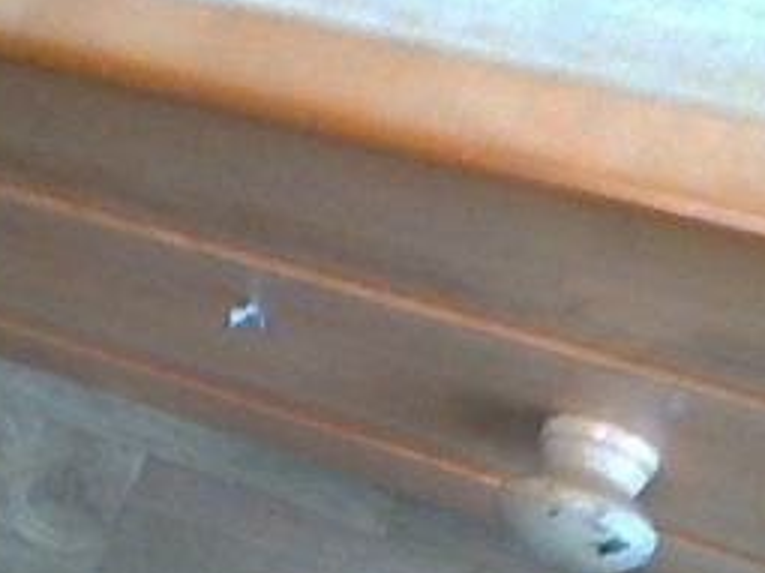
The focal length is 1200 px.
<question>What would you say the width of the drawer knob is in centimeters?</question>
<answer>approximately 2.0 cm</answer>
